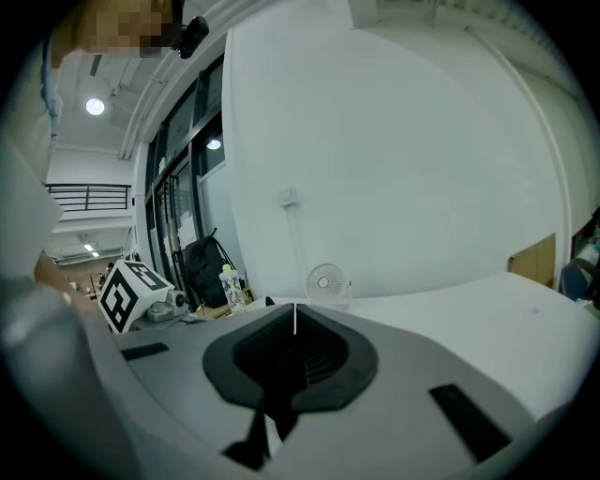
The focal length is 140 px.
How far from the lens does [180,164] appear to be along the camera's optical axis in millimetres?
1727

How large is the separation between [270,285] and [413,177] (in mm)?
881

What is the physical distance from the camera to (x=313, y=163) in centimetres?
62.2

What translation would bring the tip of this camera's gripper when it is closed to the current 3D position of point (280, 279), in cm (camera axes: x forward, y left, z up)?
(64.5, 9.1, -18.3)

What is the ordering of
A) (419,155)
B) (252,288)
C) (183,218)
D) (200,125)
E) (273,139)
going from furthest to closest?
(183,218)
(200,125)
(252,288)
(273,139)
(419,155)

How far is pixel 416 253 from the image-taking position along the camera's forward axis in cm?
47.7

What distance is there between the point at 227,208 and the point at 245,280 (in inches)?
33.58

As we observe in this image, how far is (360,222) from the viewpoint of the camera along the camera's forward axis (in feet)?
1.86

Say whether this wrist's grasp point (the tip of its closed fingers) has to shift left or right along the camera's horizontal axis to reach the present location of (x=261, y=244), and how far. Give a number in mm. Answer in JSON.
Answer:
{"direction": "left", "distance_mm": 205}

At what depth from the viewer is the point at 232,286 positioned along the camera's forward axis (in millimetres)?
562

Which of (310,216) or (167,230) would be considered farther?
(167,230)

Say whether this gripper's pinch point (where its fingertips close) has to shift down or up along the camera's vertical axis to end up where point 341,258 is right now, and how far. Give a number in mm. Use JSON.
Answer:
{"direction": "down", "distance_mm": 43}

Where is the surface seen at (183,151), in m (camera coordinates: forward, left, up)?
(1.582, 1.733, 1.282)

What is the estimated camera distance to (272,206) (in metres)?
0.73

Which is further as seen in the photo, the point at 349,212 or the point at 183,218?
the point at 183,218

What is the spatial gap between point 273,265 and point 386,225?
590mm

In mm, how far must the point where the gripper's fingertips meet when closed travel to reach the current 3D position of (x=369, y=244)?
543

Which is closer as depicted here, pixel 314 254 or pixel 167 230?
pixel 314 254

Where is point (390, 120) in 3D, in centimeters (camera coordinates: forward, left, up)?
(46.0, -41.0, 52.0)

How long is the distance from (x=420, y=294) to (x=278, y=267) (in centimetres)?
64.6

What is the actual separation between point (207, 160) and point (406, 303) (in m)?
2.30

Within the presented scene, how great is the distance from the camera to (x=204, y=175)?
4.925 feet

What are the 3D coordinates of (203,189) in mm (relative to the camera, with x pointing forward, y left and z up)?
(1524, 1178, 583)

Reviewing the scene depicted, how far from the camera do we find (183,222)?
1723 millimetres

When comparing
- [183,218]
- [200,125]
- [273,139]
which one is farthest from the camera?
[183,218]

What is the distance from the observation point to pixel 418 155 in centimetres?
43.9

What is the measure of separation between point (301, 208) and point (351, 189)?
9.59 inches
